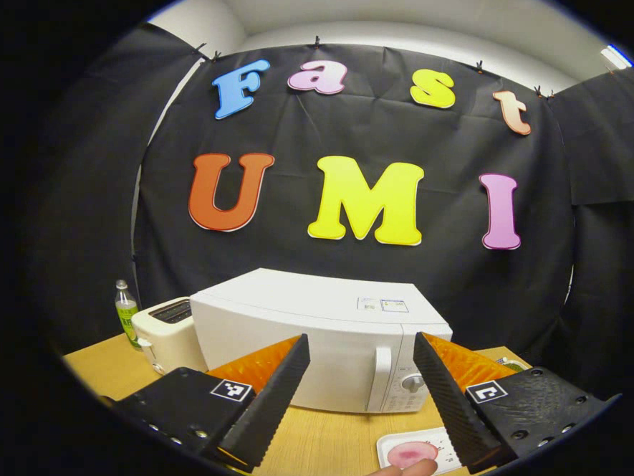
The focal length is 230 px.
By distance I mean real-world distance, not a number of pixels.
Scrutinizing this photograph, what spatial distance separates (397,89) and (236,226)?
77.7 centimetres

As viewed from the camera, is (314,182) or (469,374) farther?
(314,182)

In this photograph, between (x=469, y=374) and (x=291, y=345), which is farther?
(x=291, y=345)

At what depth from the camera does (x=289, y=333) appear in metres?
0.281

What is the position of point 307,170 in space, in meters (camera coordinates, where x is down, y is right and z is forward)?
(-0.230, -0.035, 0.674)

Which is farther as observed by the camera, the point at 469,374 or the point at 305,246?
the point at 305,246

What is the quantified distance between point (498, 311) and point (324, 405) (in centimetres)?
67.6

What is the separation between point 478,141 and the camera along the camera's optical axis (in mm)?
584

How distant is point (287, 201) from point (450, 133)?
0.614 meters

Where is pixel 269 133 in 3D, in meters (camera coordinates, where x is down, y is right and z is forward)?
(-0.390, -0.179, 0.688)

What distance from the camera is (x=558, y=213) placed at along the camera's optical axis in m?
0.500

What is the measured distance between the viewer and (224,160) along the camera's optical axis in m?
0.692

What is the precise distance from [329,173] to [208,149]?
463mm

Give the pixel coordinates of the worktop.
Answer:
(334, 440)

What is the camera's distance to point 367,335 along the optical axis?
0.265 m

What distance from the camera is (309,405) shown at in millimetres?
296

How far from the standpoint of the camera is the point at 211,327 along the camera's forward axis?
12.09 inches

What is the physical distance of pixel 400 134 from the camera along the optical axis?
0.641m
